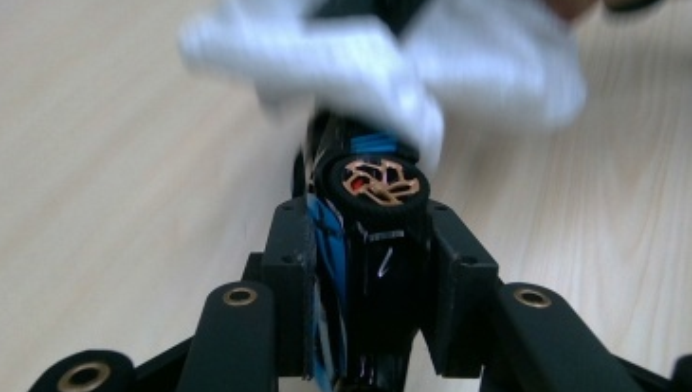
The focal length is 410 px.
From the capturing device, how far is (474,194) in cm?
20.2

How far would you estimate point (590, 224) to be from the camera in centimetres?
19.0

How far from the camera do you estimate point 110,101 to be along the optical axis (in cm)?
25.1

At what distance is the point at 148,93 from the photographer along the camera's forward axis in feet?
0.836

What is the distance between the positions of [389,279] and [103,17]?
34.8 centimetres

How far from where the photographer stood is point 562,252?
0.181 metres

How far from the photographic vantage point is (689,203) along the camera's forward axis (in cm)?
19.5

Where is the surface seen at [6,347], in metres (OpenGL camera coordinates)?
(-0.140, -0.063, -0.159)

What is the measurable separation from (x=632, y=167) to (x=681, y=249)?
4.6cm

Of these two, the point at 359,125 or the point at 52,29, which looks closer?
the point at 359,125

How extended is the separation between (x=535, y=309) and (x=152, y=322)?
0.498 ft

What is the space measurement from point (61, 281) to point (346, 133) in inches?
6.31

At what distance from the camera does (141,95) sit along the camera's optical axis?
0.253 metres

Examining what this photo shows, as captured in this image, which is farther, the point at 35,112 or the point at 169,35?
the point at 169,35

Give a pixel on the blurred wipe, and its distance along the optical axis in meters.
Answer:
(397, 61), 0.106 meters

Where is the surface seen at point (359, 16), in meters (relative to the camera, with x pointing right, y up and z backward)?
(0.003, 0.048, -0.110)

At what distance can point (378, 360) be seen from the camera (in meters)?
0.078

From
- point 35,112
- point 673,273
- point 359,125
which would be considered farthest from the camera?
point 35,112
